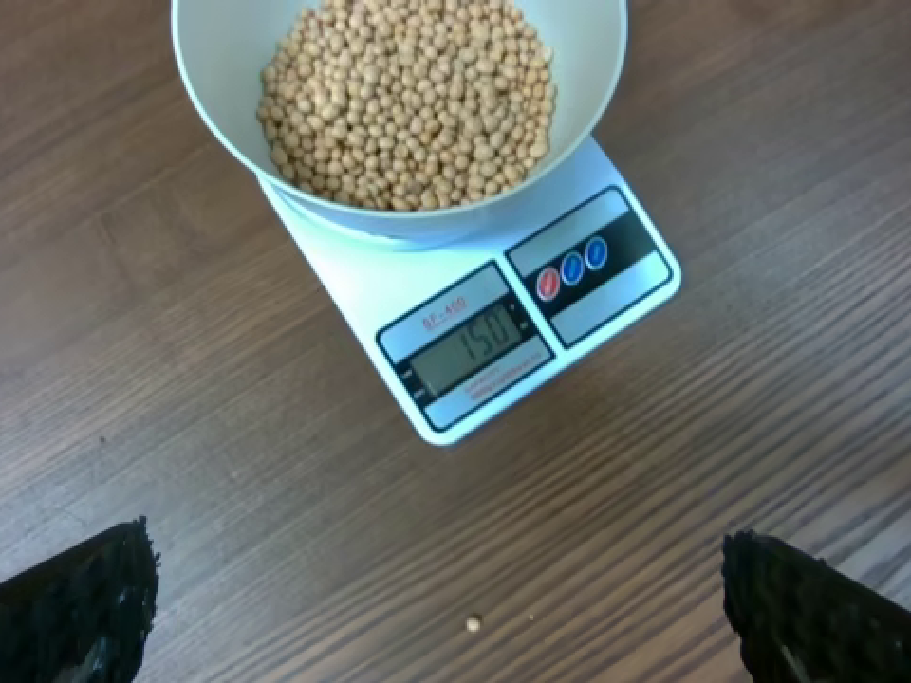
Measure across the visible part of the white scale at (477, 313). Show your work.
Actual size ~ 15.0 cm
Edges: (348, 321), (606, 157)
Size in the image = sqrt((606 - 348)**2 + (321 - 157)**2) = 306 px
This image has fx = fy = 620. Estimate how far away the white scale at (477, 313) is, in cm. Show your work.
Distance = focal length * actual size / size in the image = 620 * 15.0 / 306 = 30.4 cm
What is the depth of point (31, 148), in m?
0.32
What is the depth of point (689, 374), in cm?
31.2
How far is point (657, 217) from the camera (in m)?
0.33
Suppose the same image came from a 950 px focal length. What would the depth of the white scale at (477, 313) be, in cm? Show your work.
Distance = focal length * actual size / size in the image = 950 * 15.0 / 306 = 46.6 cm
